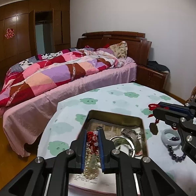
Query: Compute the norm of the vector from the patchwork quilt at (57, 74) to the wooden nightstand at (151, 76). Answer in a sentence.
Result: It's about 1.420 meters.
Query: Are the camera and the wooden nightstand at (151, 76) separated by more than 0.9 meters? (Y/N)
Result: Y.
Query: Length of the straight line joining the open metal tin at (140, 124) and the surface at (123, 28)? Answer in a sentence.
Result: My estimate is 2.298 meters.
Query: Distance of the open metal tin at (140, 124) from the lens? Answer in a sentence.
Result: That's 0.256 meters.
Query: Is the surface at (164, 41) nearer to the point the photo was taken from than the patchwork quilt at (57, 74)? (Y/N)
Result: N.
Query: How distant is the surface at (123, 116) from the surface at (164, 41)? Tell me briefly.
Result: 1.952 meters or so.
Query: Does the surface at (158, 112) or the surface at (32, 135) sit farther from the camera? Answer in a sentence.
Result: The surface at (32, 135) is deeper.
